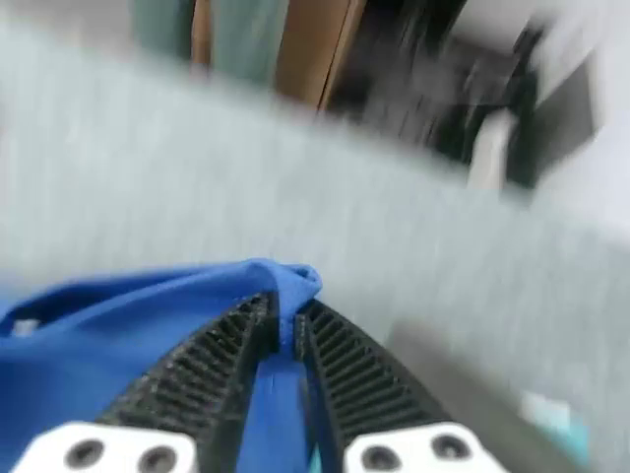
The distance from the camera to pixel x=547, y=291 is 336 mm.
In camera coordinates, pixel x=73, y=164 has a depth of 312 mm.
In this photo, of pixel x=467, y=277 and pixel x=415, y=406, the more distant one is pixel x=467, y=277.
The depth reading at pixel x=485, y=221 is 347 mm.
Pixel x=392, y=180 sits 346 mm from the camera.
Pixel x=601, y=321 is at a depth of 335 mm.
